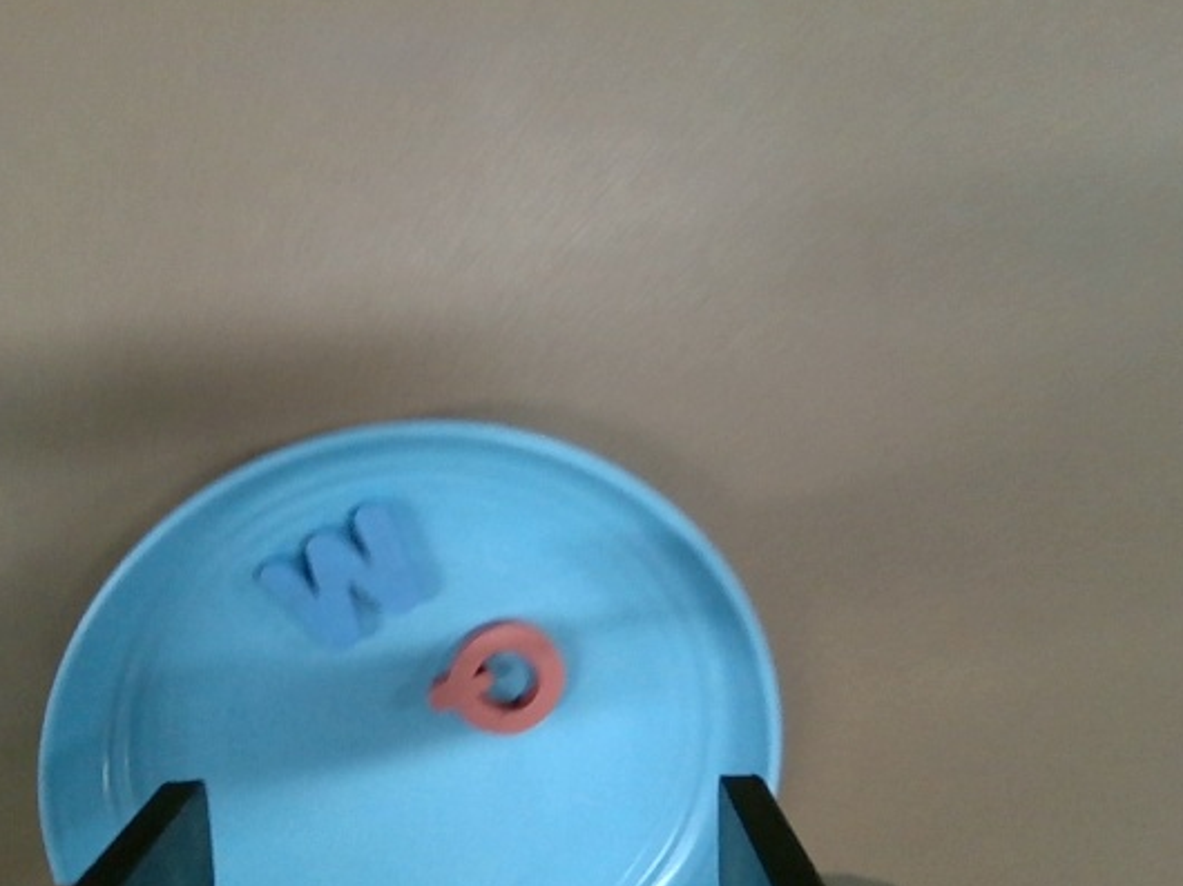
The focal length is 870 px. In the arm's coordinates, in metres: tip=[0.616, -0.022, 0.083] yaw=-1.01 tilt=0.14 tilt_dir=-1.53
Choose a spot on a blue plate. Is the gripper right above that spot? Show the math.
Blue plate: pixel (161, 628)
Going straight down, the gripper lands at: (446, 633)
Error right in the image ≈ -0.075 m
Error up in the image ≈ 0.008 m
Image right, in the arm's axes = (cos(yaw), sin(yaw)) = (cos(-1.01), sin(-1.01)) = (0.532, -0.847)
Image up, in the arm's axes = (-sin(yaw), cos(yaw)) = (0.847, 0.532)
Move = error right × image right + error up × image up = -0.075 × (0.532, -0.847) + 0.008 × (0.847, 0.532) = (-0.033, 0.068) m
Target = tip + move = (0.616, -0.022) + (-0.033, 0.068) = (0.583, 0.046) m
Distance to move = √((-0.033)² + 0.068²) = 0.076 m
Lined up (within 0.02 m)? 0.076 ≥ 0.02, so no
